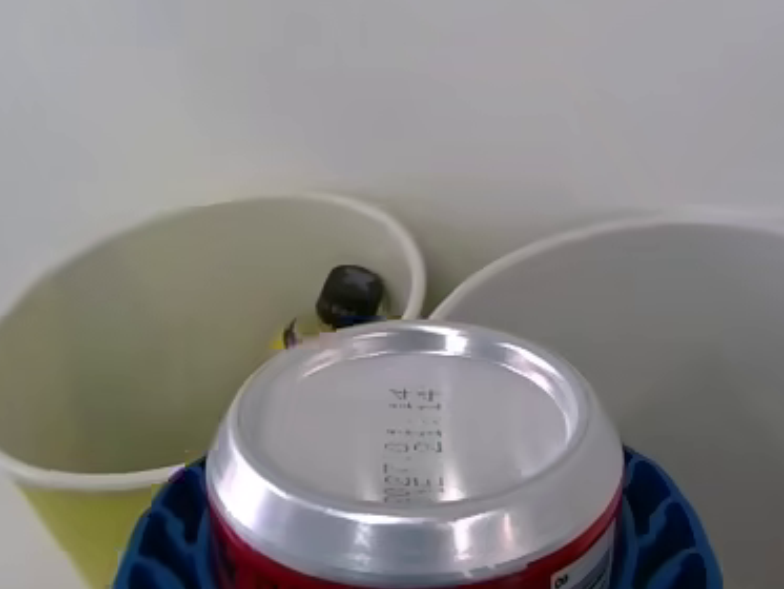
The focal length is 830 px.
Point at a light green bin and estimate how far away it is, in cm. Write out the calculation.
Location: (83, 392)
Edges: (17, 485), (340, 196)
Size in pixels = sqrt((340 - 17)**2 + (485 - 196)**2) = 433 px
True size ~ 19.7 cm
Distance from the camera = focal length * true size / size in pixels = 830 * 19.7 / 433 = 37.8 cm
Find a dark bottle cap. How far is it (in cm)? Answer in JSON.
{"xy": [349, 295], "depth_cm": 39.8}
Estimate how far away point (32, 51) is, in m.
0.484
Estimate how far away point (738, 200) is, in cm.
36.1
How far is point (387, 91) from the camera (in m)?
0.401
